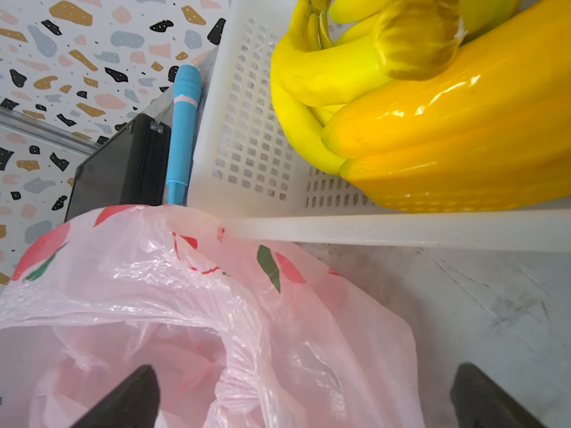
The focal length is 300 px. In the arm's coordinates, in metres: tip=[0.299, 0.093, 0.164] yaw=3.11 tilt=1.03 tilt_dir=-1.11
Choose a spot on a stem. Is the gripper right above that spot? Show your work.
Stem: at (419, 29)
Where the gripper would land: (446, 362)
Offset right in the picture ≈ 0.046 m, after correcting for the viewing angle (in raw pixels, the point is left of the landing spot)
Offset up in the picture ≈ 0.118 m
Picture right, in the arm's axes = (cos(yaw), sin(yaw)) = (cos(3.11), sin(3.11)) = (-1.000, 0.032)
Picture up, in the arm's axes = (-sin(yaw), cos(yaw)) = (-0.032, -1.000)
Move = offset right × picture right + offset up × picture up = 0.046 × (-1.000, 0.032) + 0.118 × (-0.032, -1.000) = (-0.050, -0.117) m
New position = tip + move = (0.299, 0.093) + (-0.050, -0.117) = (0.249, -0.024) m
Distance to move = √((-0.050)² + (-0.117)²) = 0.127 m
Lined up (within 0.02 m)? 0.127 ≥ 0.02, so no
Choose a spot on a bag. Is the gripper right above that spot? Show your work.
Bag: at (160, 314)
Where the gripper would land: (446, 362)
Offset right in the picture ≈ -0.115 m
Offset up in the picture ≈ 0.023 m
Picture right, in the arm's axes = (cos(yaw), sin(yaw)) = (cos(3.11), sin(3.11)) = (-1.000, 0.032)
Picture up, in the arm's axes = (-sin(yaw), cos(yaw)) = (-0.032, -1.000)
Move = offset right × picture right + offset up × picture up = -0.115 × (-1.000, 0.032) + 0.023 × (-0.032, -1.000) = (0.114, -0.027) m
New position = tip + move = (0.299, 0.093) + (0.114, -0.027) = (0.413, 0.066) m
Distance to move = √(0.114² + (-0.027)²) = 0.117 m
Lined up (within 0.02 m)? 0.117 ≥ 0.02, so no
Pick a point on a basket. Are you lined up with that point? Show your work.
Basket: at (255, 126)
Where the gripper would land: (446, 362)
Offset right in the picture ≈ -0.124 m
Offset up in the picture ≈ 0.187 m
Picture right, in the arm's axes = (cos(yaw), sin(yaw)) = (cos(3.11), sin(3.11)) = (-1.000, 0.032)
Picture up, in the arm's axes = (-sin(yaw), cos(yaw)) = (-0.032, -1.000)
Move = offset right × picture right + offset up × picture up = -0.124 × (-1.000, 0.032) + 0.187 × (-0.032, -1.000) = (0.118, -0.191) m
New position = tip + move = (0.299, 0.093) + (0.118, -0.191) = (0.417, -0.098) m
Distance to move = √(0.118² + (-0.191)²) = 0.225 m
Lined up (within 0.02 m)? 0.225 ≥ 0.02, so no
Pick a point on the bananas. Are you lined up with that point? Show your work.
Bananas: at (513, 103)
Where the gripper would land: (446, 362)
Offset right in the picture ≈ 0.070 m
Offset up in the picture ≈ 0.106 m
Picture right, in the arm's axes = (cos(yaw), sin(yaw)) = (cos(3.11), sin(3.11)) = (-1.000, 0.032)
Picture up, in the arm's axes = (-sin(yaw), cos(yaw)) = (-0.032, -1.000)
Move = offset right × picture right + offset up × picture up = 0.070 × (-1.000, 0.032) + 0.106 × (-0.032, -1.000) = (-0.073, -0.104) m
New position = tip + move = (0.299, 0.093) + (-0.073, -0.104) = (0.226, -0.011) m
Distance to move = √((-0.073)² + (-0.104)²) = 0.127 m
Lined up (within 0.02 m)? 0.127 ≥ 0.02, so no
